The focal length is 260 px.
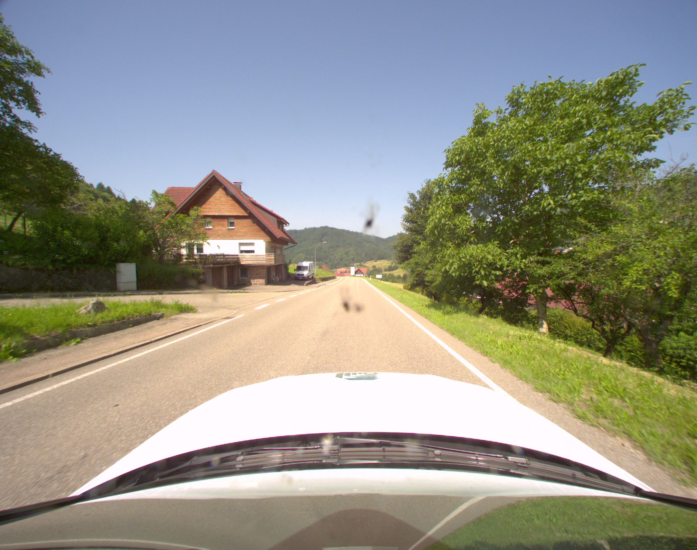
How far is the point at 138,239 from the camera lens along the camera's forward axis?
14.4 meters

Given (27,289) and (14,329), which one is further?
(27,289)

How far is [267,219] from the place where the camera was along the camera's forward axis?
3041cm

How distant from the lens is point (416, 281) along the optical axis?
2211cm

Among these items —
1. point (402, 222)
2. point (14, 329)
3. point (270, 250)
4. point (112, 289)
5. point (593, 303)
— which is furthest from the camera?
point (270, 250)

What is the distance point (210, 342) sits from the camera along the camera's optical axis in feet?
19.8

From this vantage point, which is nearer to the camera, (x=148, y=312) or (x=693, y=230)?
(x=693, y=230)

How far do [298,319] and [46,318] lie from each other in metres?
5.76

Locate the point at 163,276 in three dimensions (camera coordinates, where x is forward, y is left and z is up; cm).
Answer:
(1582, 1149, -19)

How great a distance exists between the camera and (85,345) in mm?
5584

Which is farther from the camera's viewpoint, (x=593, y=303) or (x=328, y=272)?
(x=328, y=272)

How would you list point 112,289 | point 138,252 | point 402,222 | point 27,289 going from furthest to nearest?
point 402,222, point 138,252, point 112,289, point 27,289

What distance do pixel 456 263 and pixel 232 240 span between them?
2597 cm

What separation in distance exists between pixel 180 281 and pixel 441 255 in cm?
1684

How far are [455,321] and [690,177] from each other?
609 centimetres

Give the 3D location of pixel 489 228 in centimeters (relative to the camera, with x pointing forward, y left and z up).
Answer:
(973, -506, 164)

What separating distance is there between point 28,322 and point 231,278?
2283 cm

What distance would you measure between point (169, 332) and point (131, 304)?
2.24 meters

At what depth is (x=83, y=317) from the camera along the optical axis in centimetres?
620

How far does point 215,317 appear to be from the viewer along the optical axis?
30.6ft

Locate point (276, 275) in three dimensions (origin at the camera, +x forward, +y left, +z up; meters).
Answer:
(34.22, 10.08, -0.25)

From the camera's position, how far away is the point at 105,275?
42.4 ft

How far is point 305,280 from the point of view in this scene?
1464 inches
